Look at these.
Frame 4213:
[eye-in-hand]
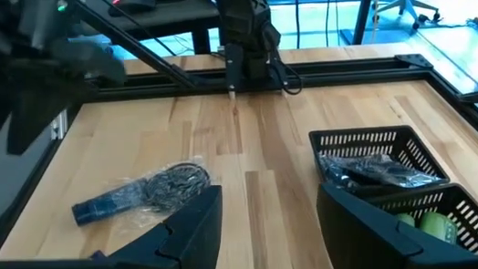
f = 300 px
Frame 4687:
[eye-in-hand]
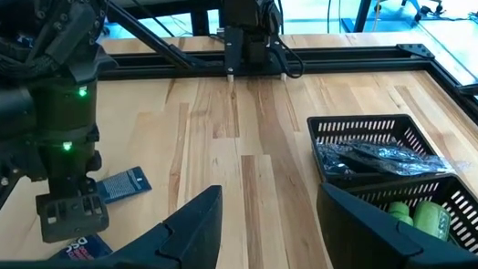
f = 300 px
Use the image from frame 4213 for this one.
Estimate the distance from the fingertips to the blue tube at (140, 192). 0.349 meters
